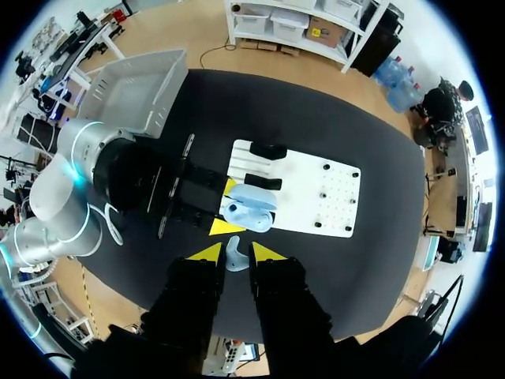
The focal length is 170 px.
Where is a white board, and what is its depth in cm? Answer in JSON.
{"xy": [314, 195], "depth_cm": 31.7}
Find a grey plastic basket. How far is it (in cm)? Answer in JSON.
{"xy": [132, 95], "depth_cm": 37.1}
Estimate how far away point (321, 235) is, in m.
0.313
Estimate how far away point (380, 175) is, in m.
0.323
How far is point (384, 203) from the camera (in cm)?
31.5
